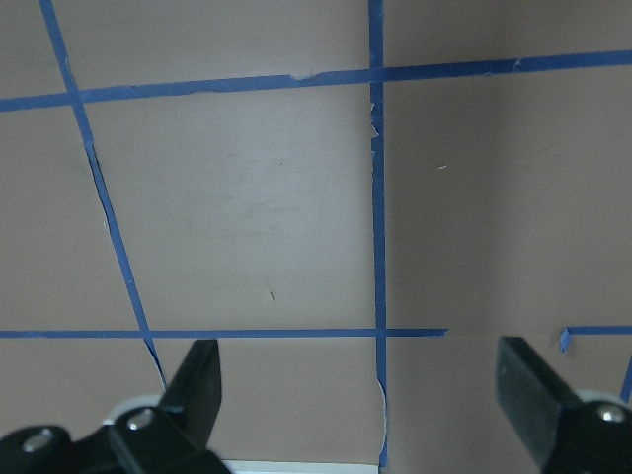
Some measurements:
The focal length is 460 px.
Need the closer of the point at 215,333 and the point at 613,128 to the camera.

point at 613,128

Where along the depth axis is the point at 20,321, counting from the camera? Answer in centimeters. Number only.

48.1

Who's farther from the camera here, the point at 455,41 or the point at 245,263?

point at 245,263

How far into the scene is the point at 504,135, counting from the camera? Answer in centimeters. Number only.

35.2

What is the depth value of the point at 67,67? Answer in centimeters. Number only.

35.7

